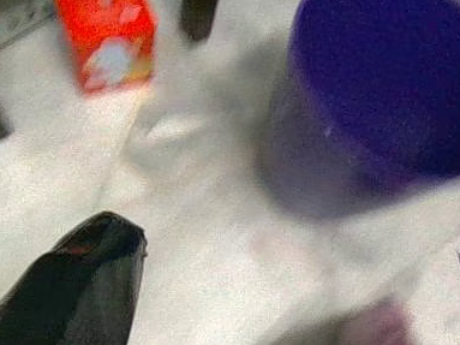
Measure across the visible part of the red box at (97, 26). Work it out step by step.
Physical size ≈ 11.9 cm
Opposite edges: (65, 36), (151, 11)
Apparent size = √((151 − 65)² + (36 − 11)²) = 90 px
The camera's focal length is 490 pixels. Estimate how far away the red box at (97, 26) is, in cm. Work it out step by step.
Depth = focal length × physical size ÷ apparent size = 490 × 11.9 ÷ 90 = 64.8 cm
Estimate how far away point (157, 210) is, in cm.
71.1
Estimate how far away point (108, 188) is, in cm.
70.2
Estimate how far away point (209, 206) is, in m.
0.74
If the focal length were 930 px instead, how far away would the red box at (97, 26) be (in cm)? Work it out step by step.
Depth = focal length × physical size ÷ apparent size = 930 × 11.9 ÷ 90 = 123.0 cm
